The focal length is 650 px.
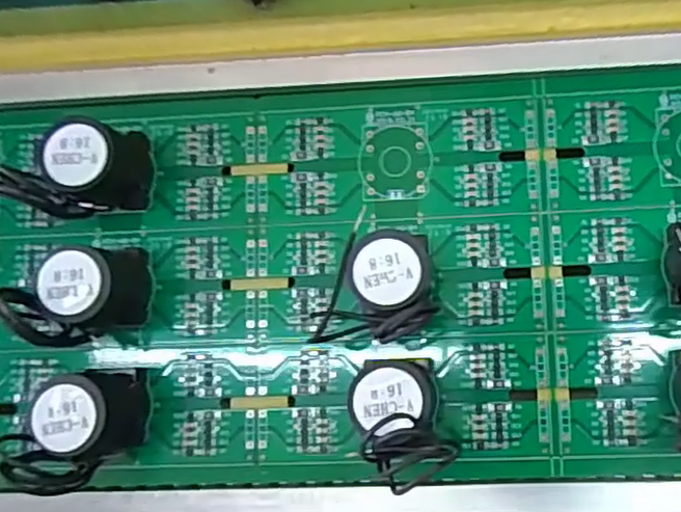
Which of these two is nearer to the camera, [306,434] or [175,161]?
[306,434]

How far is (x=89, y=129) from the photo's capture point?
229 millimetres

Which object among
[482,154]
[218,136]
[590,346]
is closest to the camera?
[590,346]

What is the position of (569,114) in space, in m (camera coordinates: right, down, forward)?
(0.078, -0.048, 0.215)

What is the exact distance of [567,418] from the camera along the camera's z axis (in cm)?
19.8

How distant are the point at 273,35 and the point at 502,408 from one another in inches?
5.77

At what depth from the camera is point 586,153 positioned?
212mm

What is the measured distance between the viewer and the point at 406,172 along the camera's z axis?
225 millimetres

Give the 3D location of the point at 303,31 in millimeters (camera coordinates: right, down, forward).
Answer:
(-11, -75, 229)

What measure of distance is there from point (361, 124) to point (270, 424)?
0.351ft

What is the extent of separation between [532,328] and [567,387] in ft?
0.073

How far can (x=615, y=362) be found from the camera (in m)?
0.197

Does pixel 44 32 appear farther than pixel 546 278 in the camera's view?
Yes

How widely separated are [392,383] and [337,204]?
0.070 metres

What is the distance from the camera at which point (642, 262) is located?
20.0 cm

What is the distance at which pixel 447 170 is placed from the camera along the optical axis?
22.2cm

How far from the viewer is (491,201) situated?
217 mm

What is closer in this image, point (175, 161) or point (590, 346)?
point (590, 346)

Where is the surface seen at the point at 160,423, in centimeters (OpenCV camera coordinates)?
(-5.9, 5.7, 23.0)

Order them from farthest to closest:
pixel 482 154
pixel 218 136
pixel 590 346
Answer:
pixel 218 136, pixel 482 154, pixel 590 346

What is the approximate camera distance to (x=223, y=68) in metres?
0.244

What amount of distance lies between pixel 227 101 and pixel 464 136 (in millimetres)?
85

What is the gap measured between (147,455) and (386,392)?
93 millimetres
